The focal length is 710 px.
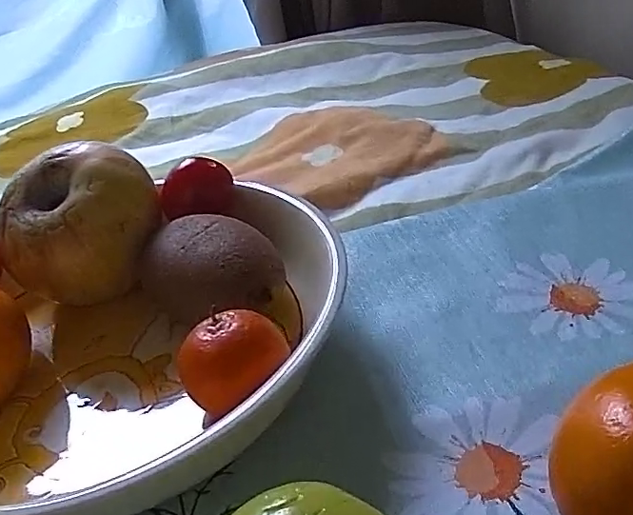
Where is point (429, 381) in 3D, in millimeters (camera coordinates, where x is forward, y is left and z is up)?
(240, -39, -42)

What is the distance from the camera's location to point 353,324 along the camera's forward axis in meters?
0.27

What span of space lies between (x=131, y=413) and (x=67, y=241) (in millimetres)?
73

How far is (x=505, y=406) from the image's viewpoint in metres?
0.22

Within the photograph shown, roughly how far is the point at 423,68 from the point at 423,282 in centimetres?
84.9

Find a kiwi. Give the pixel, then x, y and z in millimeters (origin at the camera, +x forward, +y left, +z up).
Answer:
[211, 261], at (255, 38, -1)

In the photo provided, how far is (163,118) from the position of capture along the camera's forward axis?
3.328 feet

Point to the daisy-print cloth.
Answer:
(611,227)

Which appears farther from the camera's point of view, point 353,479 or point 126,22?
point 126,22

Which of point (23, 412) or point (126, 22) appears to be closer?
point (23, 412)

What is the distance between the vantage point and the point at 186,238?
10.38 inches

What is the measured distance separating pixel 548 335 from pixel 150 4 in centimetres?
142.9

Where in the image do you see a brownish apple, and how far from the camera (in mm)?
(78, 218), 265 mm

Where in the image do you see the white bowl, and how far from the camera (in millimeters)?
(316, 266), 259 millimeters

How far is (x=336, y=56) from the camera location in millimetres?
1131

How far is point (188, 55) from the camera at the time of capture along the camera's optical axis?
1.54 m

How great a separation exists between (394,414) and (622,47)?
3.601ft

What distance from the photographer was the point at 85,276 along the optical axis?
0.883ft

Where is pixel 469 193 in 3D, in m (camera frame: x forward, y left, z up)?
(0.711, -0.154, 0.068)

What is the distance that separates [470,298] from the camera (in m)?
0.28

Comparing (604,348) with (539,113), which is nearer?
(604,348)
